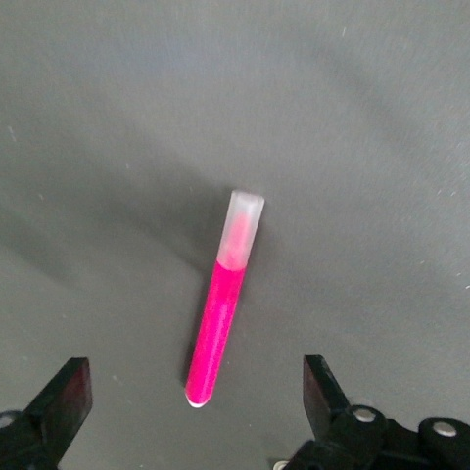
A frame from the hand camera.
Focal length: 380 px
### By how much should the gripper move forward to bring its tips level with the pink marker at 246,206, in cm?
2.0 cm

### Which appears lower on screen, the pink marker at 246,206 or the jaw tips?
The jaw tips

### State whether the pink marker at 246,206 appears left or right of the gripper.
Right

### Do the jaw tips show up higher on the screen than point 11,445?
Yes

